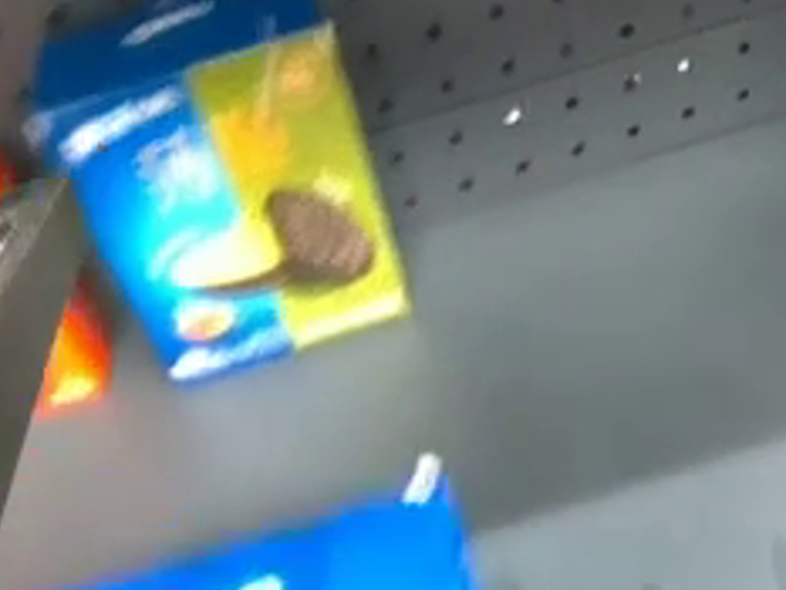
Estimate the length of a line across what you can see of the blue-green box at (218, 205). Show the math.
Physical span ≈ 14.1 cm
Endpoints: (157, 0), (264, 359)
Span in pixels = √((264 - 157)² + (359 - 0)²) = 375 px
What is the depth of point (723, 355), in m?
0.407
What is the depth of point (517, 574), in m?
0.353
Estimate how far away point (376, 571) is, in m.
0.203
